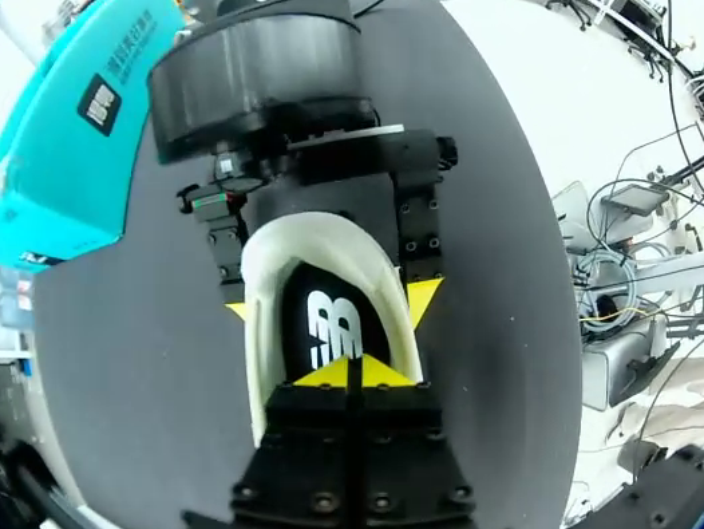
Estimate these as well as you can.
The insole @ (335, 322) from pixel (489, 103), distance? 24.8 cm
Please tell me the depth of pixel (470, 284) as seen from the camera. 19.2 cm
Camera distance of pixel (240, 292)? 15.4 cm
What depth does the camera see the insole @ (335, 322) at? 14.1 cm
For the log: distance between pixel (572, 123) and pixel (240, 292)? 158.1 cm
Which lies at a shorter distance from the camera: pixel (284, 409) or pixel (572, 123)? pixel (284, 409)
